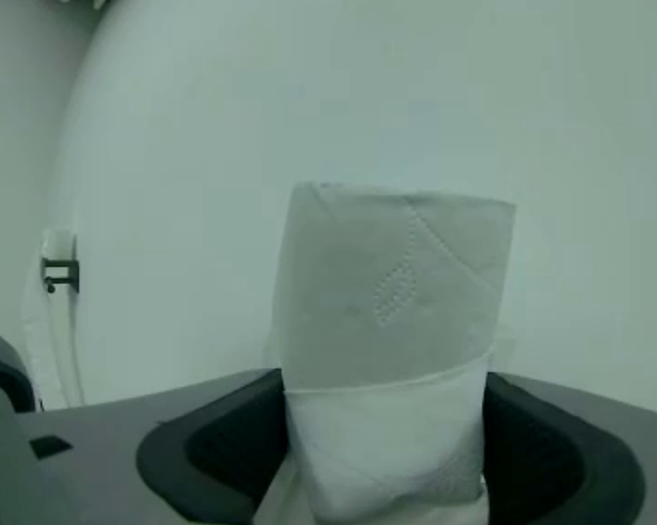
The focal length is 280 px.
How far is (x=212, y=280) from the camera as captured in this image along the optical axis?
1.163 feet

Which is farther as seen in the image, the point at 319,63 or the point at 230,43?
the point at 230,43

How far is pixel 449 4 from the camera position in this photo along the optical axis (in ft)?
0.683

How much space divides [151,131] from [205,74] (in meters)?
0.171

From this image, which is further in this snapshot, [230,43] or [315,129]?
[230,43]

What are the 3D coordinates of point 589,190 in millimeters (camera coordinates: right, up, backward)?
(207, 56, -158)

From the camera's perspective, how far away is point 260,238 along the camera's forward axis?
31.8cm

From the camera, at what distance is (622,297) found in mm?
146

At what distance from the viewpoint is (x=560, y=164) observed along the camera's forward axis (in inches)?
6.69

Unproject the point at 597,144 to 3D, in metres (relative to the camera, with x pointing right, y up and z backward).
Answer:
(0.218, 0.096, -0.151)

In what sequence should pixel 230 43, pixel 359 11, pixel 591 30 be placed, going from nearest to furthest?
pixel 591 30
pixel 359 11
pixel 230 43

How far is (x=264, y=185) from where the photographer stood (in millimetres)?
323

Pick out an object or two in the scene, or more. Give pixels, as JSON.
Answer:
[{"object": "roll", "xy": [400, 308]}]

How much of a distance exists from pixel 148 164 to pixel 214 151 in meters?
0.213

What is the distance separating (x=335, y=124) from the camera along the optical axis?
27.7 cm

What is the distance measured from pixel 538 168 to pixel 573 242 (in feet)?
0.223

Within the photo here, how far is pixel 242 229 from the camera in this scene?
1.096 feet

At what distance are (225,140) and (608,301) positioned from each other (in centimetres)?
46.8
